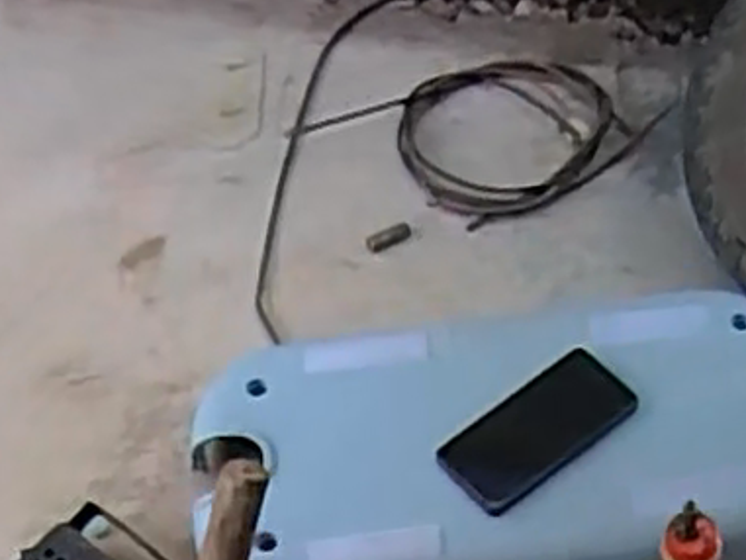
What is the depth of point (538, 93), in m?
1.300
